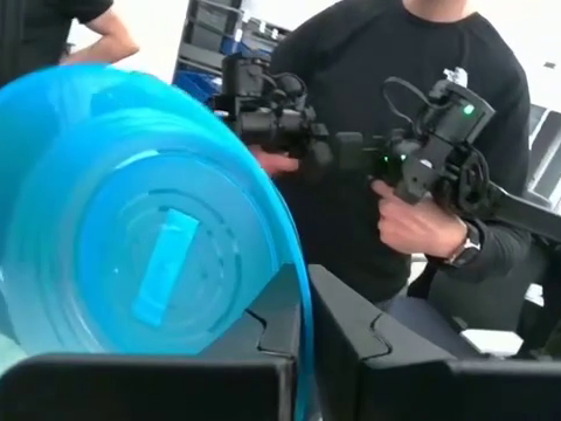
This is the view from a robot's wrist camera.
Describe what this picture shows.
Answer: A gripper's black jaws are at the rim of a shiny blue round container, while a person in a black top holds dark equipment with cables and green lights behind it.
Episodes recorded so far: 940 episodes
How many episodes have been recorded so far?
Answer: So far, 940 episodes have been recorded.
From the camera, how far is the teal bowl at (120,244)? No need to be exact.
Answer: 0.14 m
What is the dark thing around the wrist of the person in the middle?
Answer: A wristwatch
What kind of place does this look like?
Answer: A bright indoor workspace or lab
